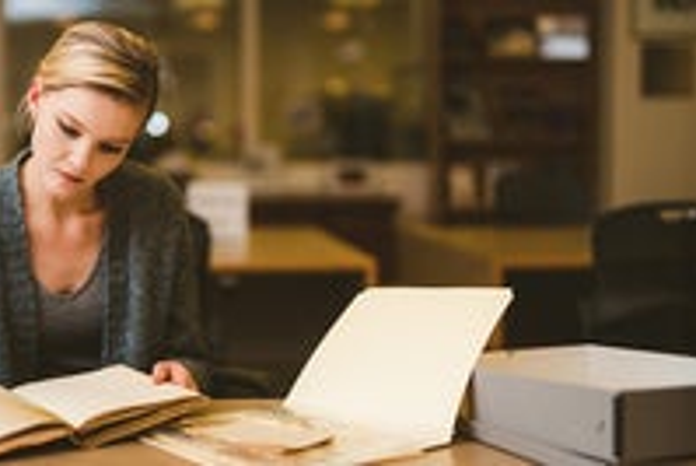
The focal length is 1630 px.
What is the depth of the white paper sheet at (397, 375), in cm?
200.2
